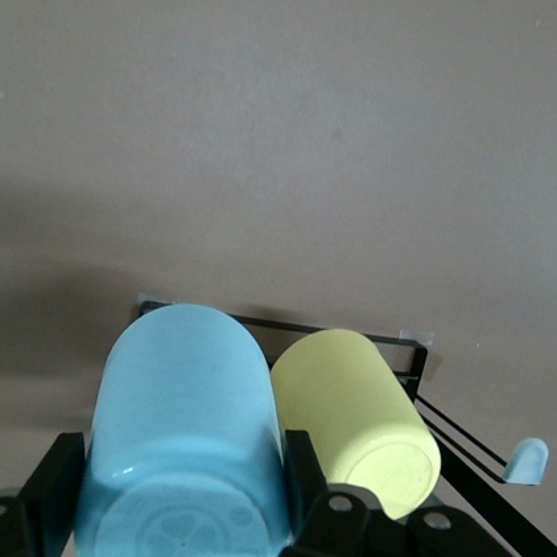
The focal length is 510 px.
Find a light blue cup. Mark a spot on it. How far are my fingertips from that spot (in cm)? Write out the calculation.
Where the fingertips would meet: pixel (184, 453), depth ≈ 16.4 cm
Light blue cup: pixel (184, 492), depth ≈ 12.2 cm
Ahead = object depth − fingertip depth = 12.2 − 16.4 = -4.2 cm
Right of the fingertips ≈ 0.3 cm
Down from the fingertips ≈ -0.7 cm
Straight-line distance = √(ahead² + right² + down²) = √((-4.2)² + 0.3² + (-0.7)²) = 4.3 cm
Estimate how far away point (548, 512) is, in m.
0.486
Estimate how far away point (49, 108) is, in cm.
32.3
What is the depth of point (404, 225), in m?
0.390
